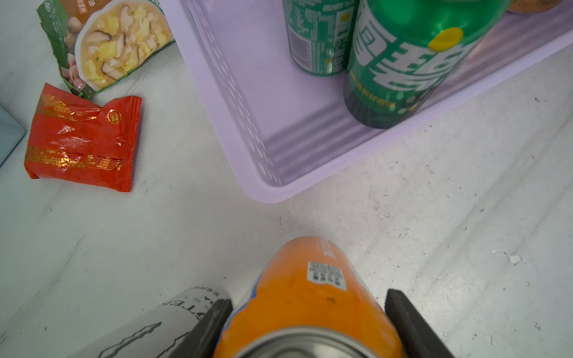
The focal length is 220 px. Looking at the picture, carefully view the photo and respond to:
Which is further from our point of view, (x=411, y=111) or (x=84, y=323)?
(x=84, y=323)

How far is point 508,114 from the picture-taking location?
6.96 inches

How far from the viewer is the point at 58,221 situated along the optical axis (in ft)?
0.683

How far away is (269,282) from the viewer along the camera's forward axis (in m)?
0.075

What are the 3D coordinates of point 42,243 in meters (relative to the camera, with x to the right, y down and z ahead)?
(-0.223, 0.056, 0.207)

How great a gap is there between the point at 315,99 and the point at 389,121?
2.55 inches

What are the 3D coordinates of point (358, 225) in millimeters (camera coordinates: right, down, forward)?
(60, 37, 180)

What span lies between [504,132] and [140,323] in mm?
290

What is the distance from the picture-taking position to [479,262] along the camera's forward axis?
0.168 metres

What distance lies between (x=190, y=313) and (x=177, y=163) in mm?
119

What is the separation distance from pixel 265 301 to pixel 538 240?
0.746 feet

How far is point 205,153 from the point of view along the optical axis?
0.200 m

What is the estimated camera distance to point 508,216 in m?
0.169

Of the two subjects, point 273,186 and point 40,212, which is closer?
point 273,186

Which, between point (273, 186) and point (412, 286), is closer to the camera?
point (273, 186)

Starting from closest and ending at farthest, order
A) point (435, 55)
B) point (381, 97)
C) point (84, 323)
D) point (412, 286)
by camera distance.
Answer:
1. point (435, 55)
2. point (381, 97)
3. point (412, 286)
4. point (84, 323)

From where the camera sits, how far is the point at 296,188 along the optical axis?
109 millimetres

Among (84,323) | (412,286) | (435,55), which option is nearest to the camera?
(435,55)

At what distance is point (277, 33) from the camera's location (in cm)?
20.1

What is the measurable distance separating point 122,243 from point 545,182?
0.360 m

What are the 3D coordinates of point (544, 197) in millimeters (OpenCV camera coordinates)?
(207, 13, 167)

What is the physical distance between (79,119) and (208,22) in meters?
0.140

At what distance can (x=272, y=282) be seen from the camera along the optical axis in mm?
74
